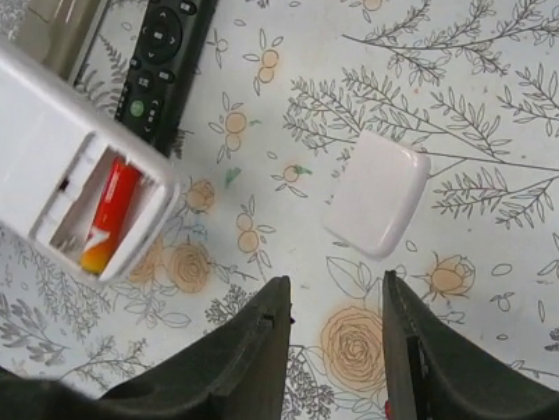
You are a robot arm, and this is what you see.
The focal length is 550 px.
**Question:** Judging by depth only, is the black remote located at [168, 36] nearer to the viewer than the white battery cover located at [377, 194]? Answer yes or no.
**Answer:** no

**Question:** Judging by depth only, is the surface at [210, 417] nearer to the viewer than the surface at [490, 185]? Answer yes or no.
**Answer:** yes

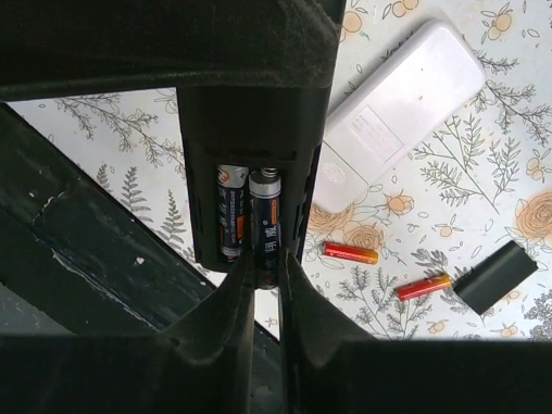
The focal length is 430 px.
**Question:** Judging by depth only, is the surface at [69, 328] nearer to the viewer than the slim black remote located at [251, 127]? Answer yes or no.
**Answer:** no

**Question:** Judging by depth only, is the plain white remote located at [402, 110] nearer to the viewer than the small black cover located at [497, 278]? Answer yes or no.
**Answer:** yes

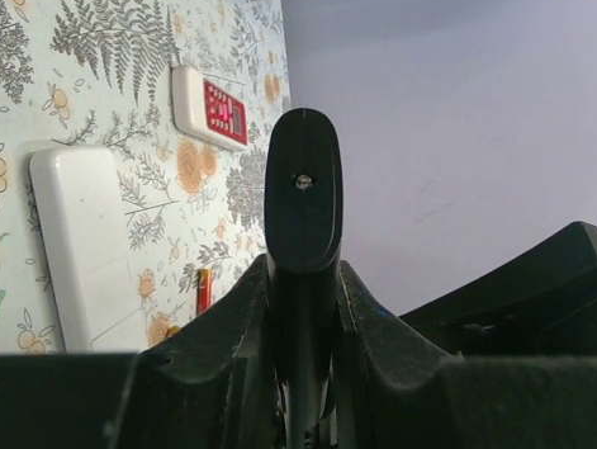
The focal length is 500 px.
**Question:** Judging by depth only, is the surface at [66, 246] nearer to the viewer than the surface at [377, 221]? Answer yes or no.
**Answer:** yes

**Question:** Judging by depth only, is the surface at [579, 89] nearer to the viewer than the slim dark plastic remote located at [303, 187]? Answer yes or no.
**Answer:** no

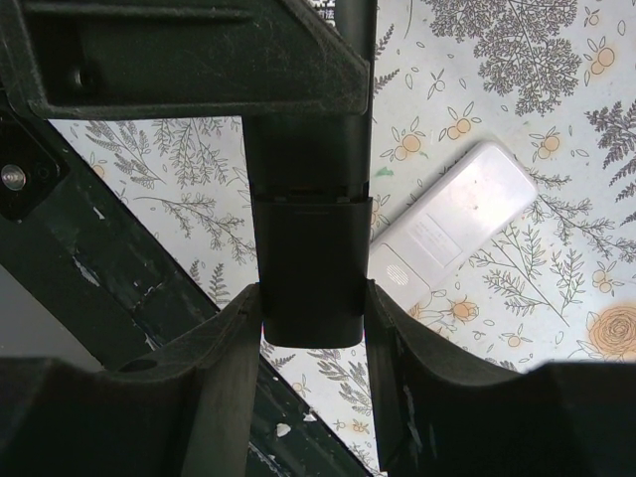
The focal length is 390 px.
**Question:** Judging by depth only, is the surface at [138, 334] nearer to the viewer than the surface at [594, 286]? Answer yes or no.
**Answer:** no

